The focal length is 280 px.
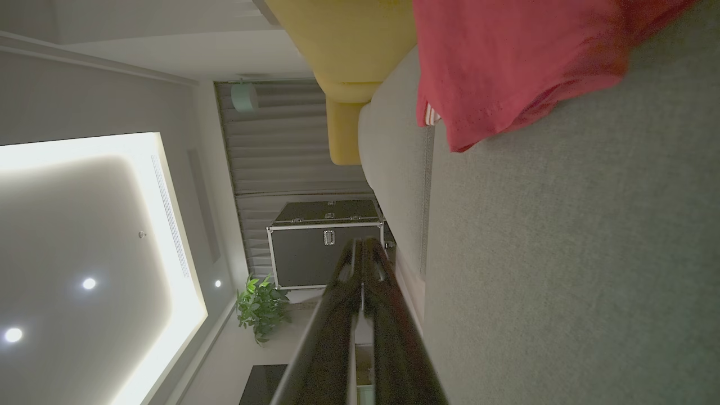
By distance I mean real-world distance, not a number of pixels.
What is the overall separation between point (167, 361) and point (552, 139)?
3.56 meters

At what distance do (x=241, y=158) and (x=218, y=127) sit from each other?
17.55 inches

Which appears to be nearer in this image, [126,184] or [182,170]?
[126,184]

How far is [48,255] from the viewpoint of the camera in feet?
5.87

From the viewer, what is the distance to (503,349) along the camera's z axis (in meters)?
0.20

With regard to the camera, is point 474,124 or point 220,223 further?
point 220,223

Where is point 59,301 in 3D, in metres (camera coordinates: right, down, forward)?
(-2.119, 0.543, 1.849)

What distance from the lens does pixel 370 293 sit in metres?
0.08

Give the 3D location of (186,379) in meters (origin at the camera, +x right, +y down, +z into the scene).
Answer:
(-1.807, 1.607, 2.815)

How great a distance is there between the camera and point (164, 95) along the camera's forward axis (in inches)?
110.20

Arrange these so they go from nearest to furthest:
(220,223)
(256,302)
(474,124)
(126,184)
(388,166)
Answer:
(474,124) < (388,166) < (126,184) < (256,302) < (220,223)

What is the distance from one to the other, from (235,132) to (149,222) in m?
1.48

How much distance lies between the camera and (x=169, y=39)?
156.2cm

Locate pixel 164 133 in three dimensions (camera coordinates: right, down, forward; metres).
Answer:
(-2.024, -0.949, 2.815)

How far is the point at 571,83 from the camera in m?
0.11

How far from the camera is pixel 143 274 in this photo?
2.68 meters

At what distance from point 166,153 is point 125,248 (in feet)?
3.42

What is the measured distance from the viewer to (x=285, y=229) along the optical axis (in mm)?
2757

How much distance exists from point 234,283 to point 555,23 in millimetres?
4729

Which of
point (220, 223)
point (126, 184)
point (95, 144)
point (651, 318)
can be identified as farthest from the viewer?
point (220, 223)

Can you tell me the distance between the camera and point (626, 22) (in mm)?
88

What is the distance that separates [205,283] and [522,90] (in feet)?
13.41

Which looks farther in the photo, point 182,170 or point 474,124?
point 182,170
